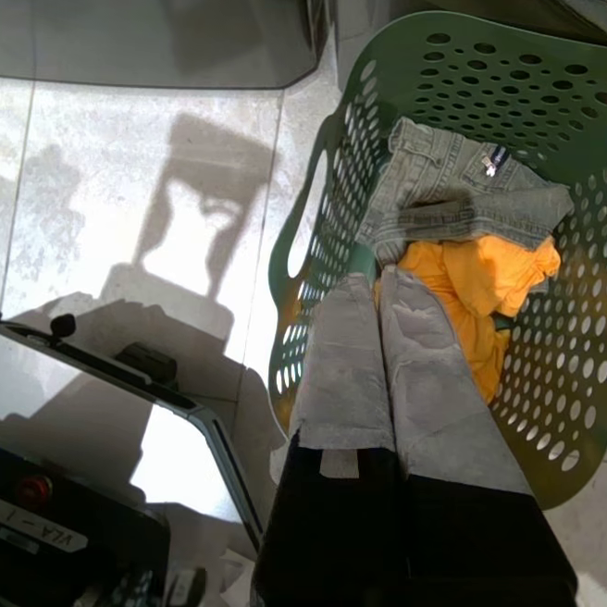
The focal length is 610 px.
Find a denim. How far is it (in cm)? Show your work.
Pixel: (440, 202)
Edges: (377, 187), (546, 237)
Apparent size = sqrt((546 - 377)^2 + (237 - 187)^2) = 176 px
Actual size: about 19.6 cm
Depth = focal length * actual size / apparent size = 610 * 19.6 / 176 = 67.9 cm
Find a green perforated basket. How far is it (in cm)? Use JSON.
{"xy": [585, 109], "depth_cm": 56.5}
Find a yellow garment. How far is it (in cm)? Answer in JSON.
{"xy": [482, 273], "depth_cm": 66.8}
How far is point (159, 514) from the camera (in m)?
0.595
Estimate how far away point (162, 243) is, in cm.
80.8
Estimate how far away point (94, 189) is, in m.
0.812
